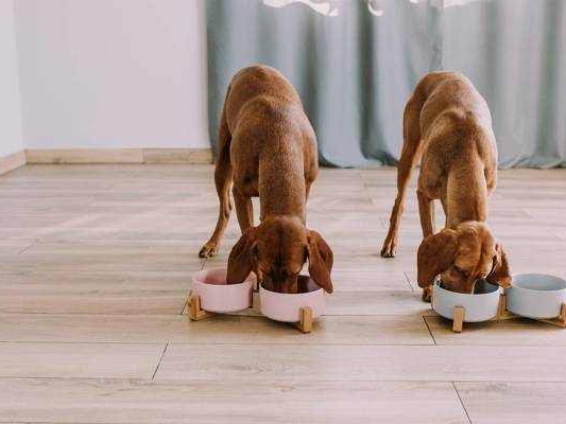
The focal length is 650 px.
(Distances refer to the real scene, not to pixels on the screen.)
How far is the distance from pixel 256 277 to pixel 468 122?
3.11 feet

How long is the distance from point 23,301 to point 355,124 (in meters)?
3.22

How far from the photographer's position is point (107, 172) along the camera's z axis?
189 inches

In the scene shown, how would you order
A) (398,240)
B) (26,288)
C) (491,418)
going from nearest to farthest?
(491,418) → (26,288) → (398,240)

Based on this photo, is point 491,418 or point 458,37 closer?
point 491,418

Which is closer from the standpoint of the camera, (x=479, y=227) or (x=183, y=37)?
(x=479, y=227)

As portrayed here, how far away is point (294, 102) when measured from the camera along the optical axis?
8.55 ft

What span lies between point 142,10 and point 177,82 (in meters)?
0.59

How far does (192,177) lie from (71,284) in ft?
7.31

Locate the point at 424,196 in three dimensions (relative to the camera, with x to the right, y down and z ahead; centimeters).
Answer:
(53, -6, 244)

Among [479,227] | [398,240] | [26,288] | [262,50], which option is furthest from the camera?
[262,50]

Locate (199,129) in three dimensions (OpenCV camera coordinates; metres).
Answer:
(-0.66, -0.65, 5.11)

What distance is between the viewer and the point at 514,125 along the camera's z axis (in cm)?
493

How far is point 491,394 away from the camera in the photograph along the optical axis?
63.8 inches

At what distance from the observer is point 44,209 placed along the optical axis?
364 cm

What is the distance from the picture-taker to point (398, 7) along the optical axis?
4.76m

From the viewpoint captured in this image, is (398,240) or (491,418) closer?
(491,418)

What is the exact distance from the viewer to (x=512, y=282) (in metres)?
2.11

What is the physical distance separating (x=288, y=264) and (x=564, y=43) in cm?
387

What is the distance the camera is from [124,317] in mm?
2117

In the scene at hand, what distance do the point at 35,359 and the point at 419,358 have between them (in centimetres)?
108

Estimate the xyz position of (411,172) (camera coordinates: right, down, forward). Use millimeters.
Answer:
(564, -175, 2830)

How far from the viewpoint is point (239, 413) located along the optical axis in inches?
60.5
